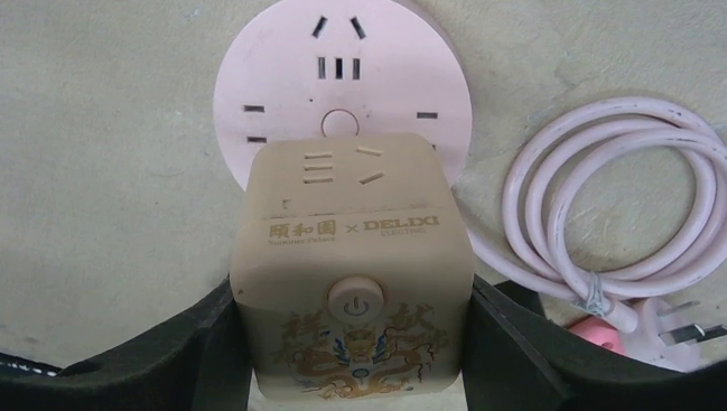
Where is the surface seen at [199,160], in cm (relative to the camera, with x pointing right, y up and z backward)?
(-7.8, 2.1, -23.2)

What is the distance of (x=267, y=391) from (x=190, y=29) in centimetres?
15.2

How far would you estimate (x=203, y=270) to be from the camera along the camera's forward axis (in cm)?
26.2

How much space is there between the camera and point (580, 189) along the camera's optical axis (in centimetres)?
22.0

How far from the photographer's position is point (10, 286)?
281 mm

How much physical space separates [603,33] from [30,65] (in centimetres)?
24.7

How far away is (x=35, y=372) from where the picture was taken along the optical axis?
0.310 meters

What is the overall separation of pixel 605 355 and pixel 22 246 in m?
0.295

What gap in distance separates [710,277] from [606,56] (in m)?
0.126

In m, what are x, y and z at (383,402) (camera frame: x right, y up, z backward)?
(0.012, -0.119, -0.296)

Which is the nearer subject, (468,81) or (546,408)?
(546,408)

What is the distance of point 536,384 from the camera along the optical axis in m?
0.081

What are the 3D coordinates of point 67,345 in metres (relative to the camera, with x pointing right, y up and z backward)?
(-0.183, -0.087, -0.300)

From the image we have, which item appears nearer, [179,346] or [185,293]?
[179,346]

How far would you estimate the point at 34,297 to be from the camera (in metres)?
0.284

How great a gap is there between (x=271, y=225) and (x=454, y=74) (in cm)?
9.6

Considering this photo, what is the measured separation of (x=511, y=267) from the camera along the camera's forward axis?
0.743ft

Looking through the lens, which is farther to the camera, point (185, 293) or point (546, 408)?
point (185, 293)

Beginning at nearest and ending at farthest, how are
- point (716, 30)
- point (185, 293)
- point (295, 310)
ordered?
point (295, 310), point (716, 30), point (185, 293)

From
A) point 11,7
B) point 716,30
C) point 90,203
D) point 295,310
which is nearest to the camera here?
point 295,310

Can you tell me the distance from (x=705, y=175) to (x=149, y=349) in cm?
22.1

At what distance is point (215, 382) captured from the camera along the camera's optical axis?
10.1 cm

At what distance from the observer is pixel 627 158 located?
8.32 inches
